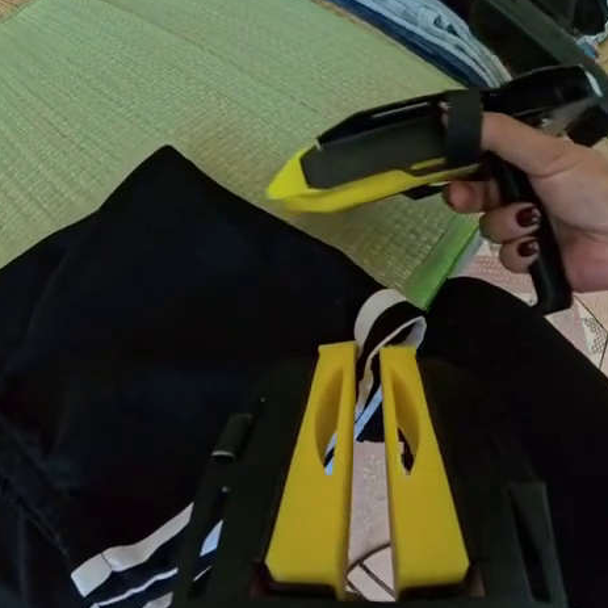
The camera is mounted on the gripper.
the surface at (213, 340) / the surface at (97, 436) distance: 101 millimeters.
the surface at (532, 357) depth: 251 millimeters.
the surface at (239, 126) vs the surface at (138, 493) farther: The surface at (239, 126).
